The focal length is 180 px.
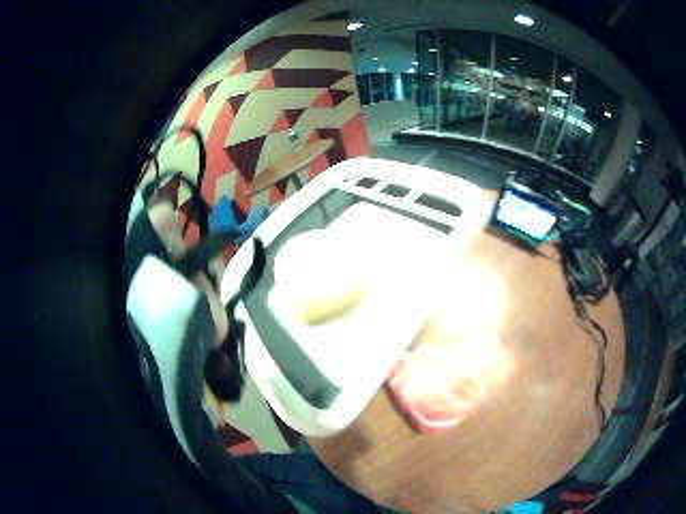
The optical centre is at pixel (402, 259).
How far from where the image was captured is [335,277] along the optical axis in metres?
0.203

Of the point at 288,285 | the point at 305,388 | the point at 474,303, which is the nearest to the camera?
the point at 305,388

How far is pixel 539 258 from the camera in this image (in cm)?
30.1

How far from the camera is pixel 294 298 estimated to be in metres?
0.186

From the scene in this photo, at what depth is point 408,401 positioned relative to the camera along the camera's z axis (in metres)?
0.165

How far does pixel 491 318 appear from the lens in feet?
0.818

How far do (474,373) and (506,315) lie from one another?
0.122 metres

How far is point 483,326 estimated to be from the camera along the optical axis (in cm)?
24.2

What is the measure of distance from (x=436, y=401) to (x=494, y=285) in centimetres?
21.3

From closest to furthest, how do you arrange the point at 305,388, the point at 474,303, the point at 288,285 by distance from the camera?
1. the point at 305,388
2. the point at 288,285
3. the point at 474,303

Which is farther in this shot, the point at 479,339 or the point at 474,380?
the point at 479,339

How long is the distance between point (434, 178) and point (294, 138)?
1.559m

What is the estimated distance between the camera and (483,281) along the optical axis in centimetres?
29.3

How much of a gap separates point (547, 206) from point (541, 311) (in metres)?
0.195

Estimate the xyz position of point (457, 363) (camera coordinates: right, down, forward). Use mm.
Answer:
(68, 128, 185)

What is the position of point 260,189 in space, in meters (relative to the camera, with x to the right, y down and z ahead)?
(-0.717, -0.353, 0.651)

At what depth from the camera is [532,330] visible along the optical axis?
0.736 feet

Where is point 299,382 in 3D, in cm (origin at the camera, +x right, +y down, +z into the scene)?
(-11.9, 14.2, 14.6)

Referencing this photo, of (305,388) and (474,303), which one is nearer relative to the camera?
(305,388)

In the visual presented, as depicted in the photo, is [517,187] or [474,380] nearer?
[474,380]

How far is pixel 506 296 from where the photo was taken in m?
0.267

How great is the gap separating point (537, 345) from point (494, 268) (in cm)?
16.4

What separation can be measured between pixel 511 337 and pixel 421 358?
0.151m
